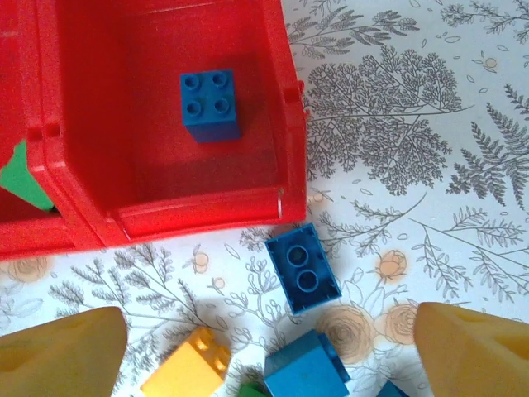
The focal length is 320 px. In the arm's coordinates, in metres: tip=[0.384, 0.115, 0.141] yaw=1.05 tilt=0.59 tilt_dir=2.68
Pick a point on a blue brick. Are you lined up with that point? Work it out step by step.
Blue brick: at (296, 252)
Spot straight below the gripper: (275, 278)
Error right in the image ~ 0.013 m
Error up in the image ~ 0.018 m
Image right, in the arm's axes = (cos(yaw), sin(yaw)) = (cos(1.05), sin(1.05)) = (0.498, 0.867)
Image up, in the arm's axes = (-sin(yaw), cos(yaw)) = (-0.867, 0.498)
Move = error right * image right + error up * image up = 0.013 * (0.498, 0.867) + 0.018 * (-0.867, 0.498) = (-0.009, 0.020) m
Goal = tip + move = (0.384, 0.115) + (-0.009, 0.020) = (0.375, 0.135) m
Distance to move = sqrt((-0.009)**2 + 0.020**2) = 0.022 m
Lined up (within 0.02 m)? 0.022 >= 0.02, so no
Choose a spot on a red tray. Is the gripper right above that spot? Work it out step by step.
Red tray: at (127, 178)
Spot straight below the gripper: (275, 278)
Error right in the image ~ -0.095 m
Error up in the image ~ 0.067 m
Image right, in the arm's axes = (cos(yaw), sin(yaw)) = (cos(1.05), sin(1.05)) = (0.498, 0.867)
Image up, in the arm's axes = (-sin(yaw), cos(yaw)) = (-0.867, 0.498)
Move = error right * image right + error up * image up = -0.095 * (0.498, 0.867) + 0.067 * (-0.867, 0.498) = (-0.105, -0.049) m
Goal = tip + move = (0.384, 0.115) + (-0.105, -0.049) = (0.279, 0.066) m
Distance to move = sqrt((-0.105)**2 + (-0.049)**2) = 0.116 m
Lined up (within 0.02 m)? 0.116 >= 0.02, so no
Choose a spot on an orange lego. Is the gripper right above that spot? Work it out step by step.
Orange lego: at (193, 372)
Spot straight below the gripper: (275, 278)
Error right in the image ~ -0.047 m
Error up in the image ~ -0.049 m
Image right, in the arm's axes = (cos(yaw), sin(yaw)) = (cos(1.05), sin(1.05)) = (0.498, 0.867)
Image up, in the arm's axes = (-sin(yaw), cos(yaw)) = (-0.867, 0.498)
Move = error right * image right + error up * image up = -0.047 * (0.498, 0.867) + (-0.049) * (-0.867, 0.498) = (0.019, -0.065) m
Goal = tip + move = (0.384, 0.115) + (0.019, -0.065) = (0.403, 0.050) m
Distance to move = sqrt(0.019**2 + (-0.065)**2) = 0.068 m
Lined up (within 0.02 m)? 0.068 >= 0.02, so no
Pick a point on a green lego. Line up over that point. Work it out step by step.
Green lego: at (17, 181)
Spot straight below the gripper: (275, 278)
Error right in the image ~ -0.155 m
Error up in the image ~ 0.062 m
Image right, in the arm's axes = (cos(yaw), sin(yaw)) = (cos(1.05), sin(1.05)) = (0.498, 0.867)
Image up, in the arm's axes = (-sin(yaw), cos(yaw)) = (-0.867, 0.498)
Move = error right * image right + error up * image up = -0.155 * (0.498, 0.867) + 0.062 * (-0.867, 0.498) = (-0.131, -0.104) m
Goal = tip + move = (0.384, 0.115) + (-0.131, -0.104) = (0.253, 0.011) m
Distance to move = sqrt((-0.131)**2 + (-0.104)**2) = 0.167 m
Lined up before moving (within 0.02 m)? 0.167 >= 0.02, so no
